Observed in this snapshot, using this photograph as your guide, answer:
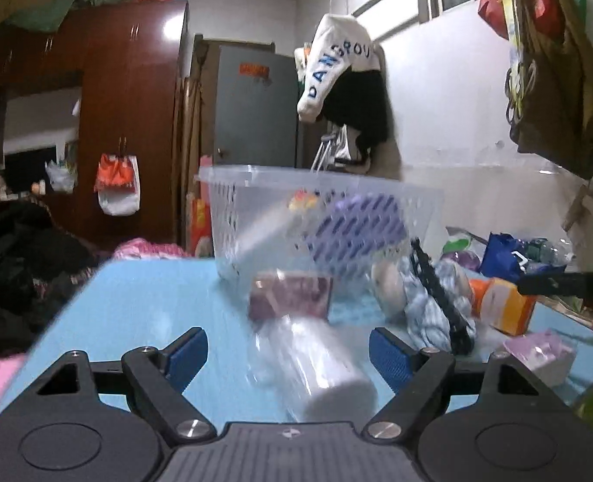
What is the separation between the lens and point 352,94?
54.39 inches

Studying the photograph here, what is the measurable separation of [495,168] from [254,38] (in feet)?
8.809

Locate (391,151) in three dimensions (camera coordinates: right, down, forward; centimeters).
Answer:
(45.5, -43.3, 147.5)

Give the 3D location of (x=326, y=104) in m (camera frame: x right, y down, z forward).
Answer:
(0.132, -0.604, 1.338)

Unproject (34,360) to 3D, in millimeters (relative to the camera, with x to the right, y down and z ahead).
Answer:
(-186, 82, 161)

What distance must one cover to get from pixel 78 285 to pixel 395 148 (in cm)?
146.2

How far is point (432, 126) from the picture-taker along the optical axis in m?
1.191

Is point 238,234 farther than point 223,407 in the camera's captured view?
Yes

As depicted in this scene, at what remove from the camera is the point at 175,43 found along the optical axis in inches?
79.60

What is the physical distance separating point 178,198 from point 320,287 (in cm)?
242.8

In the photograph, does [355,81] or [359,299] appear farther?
[355,81]

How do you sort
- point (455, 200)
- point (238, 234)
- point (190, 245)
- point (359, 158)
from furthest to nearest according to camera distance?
point (190, 245) > point (359, 158) > point (455, 200) > point (238, 234)

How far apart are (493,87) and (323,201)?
0.995m

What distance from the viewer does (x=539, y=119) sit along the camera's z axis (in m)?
0.521

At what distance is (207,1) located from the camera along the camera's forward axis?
2.448 metres

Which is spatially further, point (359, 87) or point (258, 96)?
point (258, 96)

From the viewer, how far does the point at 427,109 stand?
3.953ft

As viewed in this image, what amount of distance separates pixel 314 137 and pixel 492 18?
6.774 feet

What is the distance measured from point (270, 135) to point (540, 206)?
2.347 metres

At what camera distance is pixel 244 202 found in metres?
0.279

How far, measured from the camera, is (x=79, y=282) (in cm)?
98.5

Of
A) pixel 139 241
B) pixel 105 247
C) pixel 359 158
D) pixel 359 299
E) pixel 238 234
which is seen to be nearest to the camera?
pixel 238 234

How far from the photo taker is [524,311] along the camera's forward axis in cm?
25.6
